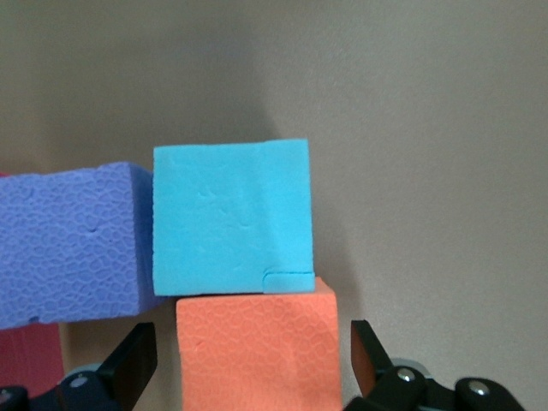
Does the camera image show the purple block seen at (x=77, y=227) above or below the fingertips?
In the camera image, the purple block seen at (x=77, y=227) is above the fingertips.
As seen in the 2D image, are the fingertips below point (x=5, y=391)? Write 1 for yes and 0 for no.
0.
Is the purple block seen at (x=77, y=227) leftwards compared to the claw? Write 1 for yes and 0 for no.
1
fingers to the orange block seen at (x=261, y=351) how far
The orange block seen at (x=261, y=351) is 47 mm away.
